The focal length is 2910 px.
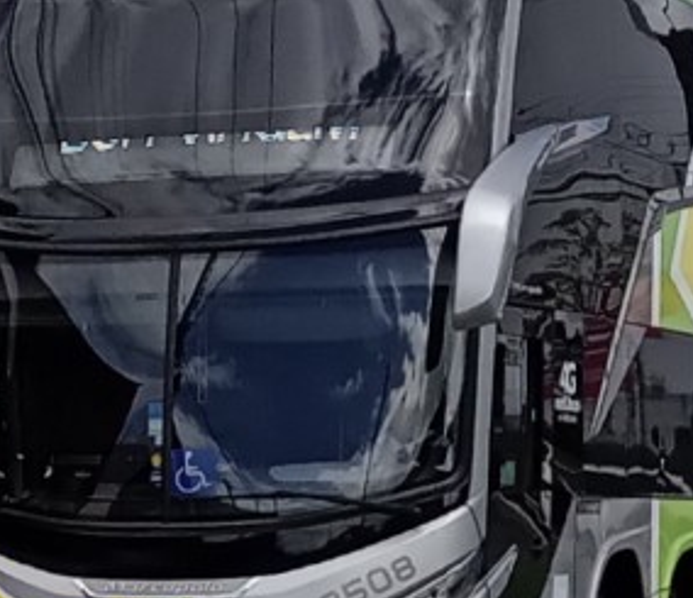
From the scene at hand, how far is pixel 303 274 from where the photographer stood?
516 inches

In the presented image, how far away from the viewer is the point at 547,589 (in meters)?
13.8

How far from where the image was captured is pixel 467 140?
13142 millimetres

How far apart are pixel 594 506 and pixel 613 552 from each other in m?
0.41

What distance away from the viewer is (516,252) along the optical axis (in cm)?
1290

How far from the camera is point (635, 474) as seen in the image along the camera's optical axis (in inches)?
590

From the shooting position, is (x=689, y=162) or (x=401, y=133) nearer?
(x=401, y=133)

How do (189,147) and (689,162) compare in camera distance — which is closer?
(189,147)

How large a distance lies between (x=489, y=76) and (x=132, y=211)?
174 centimetres

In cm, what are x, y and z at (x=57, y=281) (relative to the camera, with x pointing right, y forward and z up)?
(-133, 1343, 8)

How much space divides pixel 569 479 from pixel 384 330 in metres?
1.56

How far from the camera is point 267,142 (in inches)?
524

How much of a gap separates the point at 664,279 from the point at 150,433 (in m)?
3.50

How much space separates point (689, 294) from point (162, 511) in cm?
400

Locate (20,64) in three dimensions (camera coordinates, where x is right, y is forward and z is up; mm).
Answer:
(-1548, 13866, 1114)

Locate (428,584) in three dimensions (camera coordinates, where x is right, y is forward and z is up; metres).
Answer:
(0.36, 12.86, -1.25)

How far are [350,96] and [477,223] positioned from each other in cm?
134

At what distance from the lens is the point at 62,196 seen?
44.3 feet

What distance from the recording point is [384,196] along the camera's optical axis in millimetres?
13081

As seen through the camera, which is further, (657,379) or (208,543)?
(657,379)

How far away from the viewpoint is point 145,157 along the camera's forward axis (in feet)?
44.1
